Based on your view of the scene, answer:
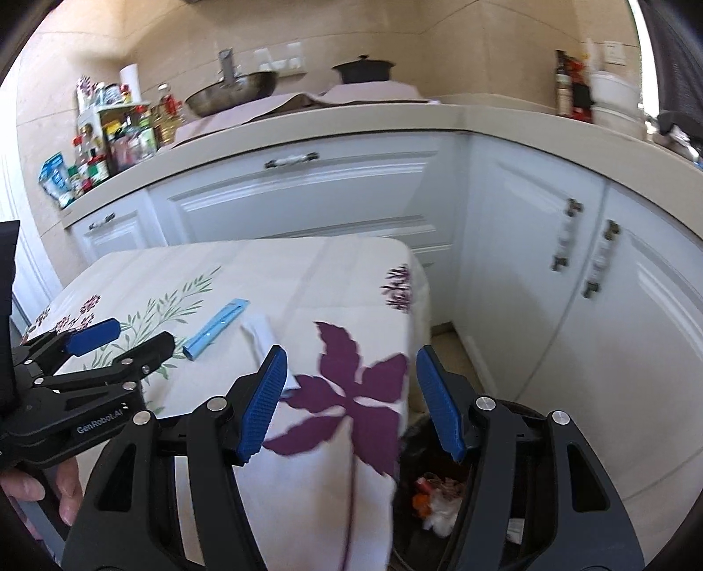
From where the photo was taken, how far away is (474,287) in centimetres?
68.9

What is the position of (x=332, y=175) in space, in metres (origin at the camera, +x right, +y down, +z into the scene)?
(-0.045, -0.242, 0.573)

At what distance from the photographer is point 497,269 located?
1.818ft

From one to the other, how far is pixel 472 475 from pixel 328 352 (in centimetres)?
16.0

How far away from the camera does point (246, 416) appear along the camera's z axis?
0.239 feet

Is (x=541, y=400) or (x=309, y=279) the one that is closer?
(x=309, y=279)

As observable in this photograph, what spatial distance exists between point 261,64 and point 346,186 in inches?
27.31

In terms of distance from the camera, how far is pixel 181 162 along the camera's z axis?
0.483 meters

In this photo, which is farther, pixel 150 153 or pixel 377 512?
pixel 150 153

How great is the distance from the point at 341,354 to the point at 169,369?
15.8 centimetres

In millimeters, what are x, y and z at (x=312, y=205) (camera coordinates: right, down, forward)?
(-92, -181, 606)

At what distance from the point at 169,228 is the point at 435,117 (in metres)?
0.705

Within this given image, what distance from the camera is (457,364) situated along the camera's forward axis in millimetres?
808

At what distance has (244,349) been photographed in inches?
8.36

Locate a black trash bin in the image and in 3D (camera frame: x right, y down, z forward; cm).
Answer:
(413,444), at (7.9, 21.0, 30.3)

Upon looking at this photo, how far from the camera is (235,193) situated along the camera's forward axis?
0.566 m

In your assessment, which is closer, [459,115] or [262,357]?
[262,357]

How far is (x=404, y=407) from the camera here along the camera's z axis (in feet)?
0.533
